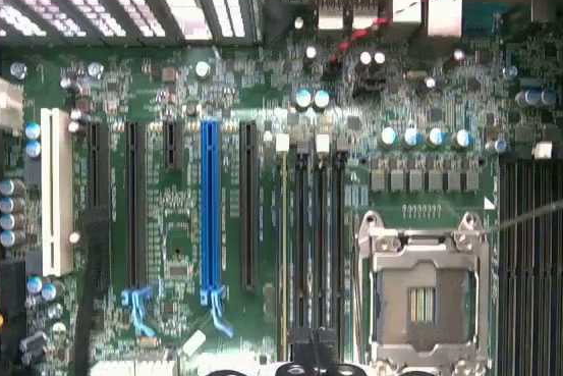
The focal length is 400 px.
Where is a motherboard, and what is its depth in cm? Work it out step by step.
Position in the image: (229, 199)
Edge pixels: (7, 247), (558, 199)
Apparent size = √((558 - 7)² + (247 - 199)²) = 553 px
Physical size ≈ 30.9 cm
Depth = focal length · physical size / apparent size = 400 · 30.9 / 553 = 22.4 cm
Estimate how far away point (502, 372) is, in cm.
22.2
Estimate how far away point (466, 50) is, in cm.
22.4
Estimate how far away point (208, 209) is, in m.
0.215
